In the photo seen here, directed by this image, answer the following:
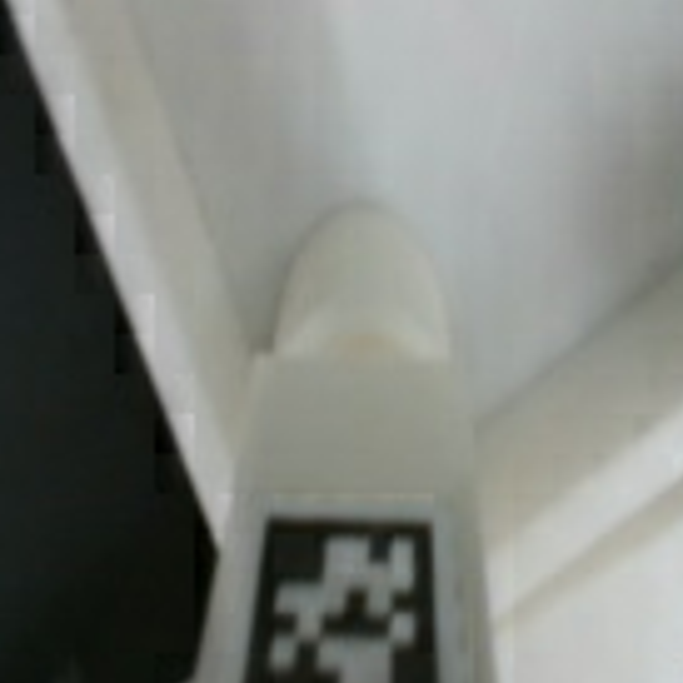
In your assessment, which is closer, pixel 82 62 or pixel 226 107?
pixel 82 62

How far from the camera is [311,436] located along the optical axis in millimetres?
89

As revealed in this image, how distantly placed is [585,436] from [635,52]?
4.0 centimetres

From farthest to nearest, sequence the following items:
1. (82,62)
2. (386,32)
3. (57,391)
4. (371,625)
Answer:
(57,391) > (386,32) > (82,62) > (371,625)

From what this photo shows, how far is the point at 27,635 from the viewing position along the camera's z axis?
0.572ft

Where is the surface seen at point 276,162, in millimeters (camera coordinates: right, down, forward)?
(-12, -19, 146)

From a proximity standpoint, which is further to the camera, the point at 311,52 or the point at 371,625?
the point at 311,52

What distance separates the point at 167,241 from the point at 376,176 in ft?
0.129

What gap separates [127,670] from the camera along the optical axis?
0.175 m

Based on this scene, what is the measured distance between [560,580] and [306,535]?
6.8cm

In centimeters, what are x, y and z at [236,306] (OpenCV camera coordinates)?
(-2.0, -0.4, 15.2)

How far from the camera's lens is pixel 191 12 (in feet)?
0.462

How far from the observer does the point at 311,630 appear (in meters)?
0.073

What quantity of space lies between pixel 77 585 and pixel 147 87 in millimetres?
66

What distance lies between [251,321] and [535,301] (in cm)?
5.5

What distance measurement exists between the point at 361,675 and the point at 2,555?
4.89 inches

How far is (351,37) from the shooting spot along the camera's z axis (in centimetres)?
14.1

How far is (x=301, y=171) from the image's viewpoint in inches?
5.76

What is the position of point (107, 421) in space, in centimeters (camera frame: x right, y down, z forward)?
(-4.8, 0.9, 16.2)

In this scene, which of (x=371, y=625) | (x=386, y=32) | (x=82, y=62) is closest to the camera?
(x=371, y=625)

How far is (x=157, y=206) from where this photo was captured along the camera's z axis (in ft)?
0.429

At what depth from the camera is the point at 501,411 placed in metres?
0.154
